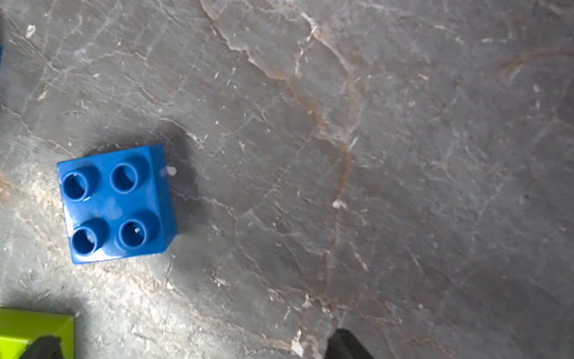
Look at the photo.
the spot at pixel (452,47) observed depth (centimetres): 13.8
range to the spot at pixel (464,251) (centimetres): 14.6
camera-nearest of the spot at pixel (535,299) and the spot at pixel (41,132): spot at pixel (41,132)
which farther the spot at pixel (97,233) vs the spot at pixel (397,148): spot at pixel (397,148)
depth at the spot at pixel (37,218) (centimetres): 13.2
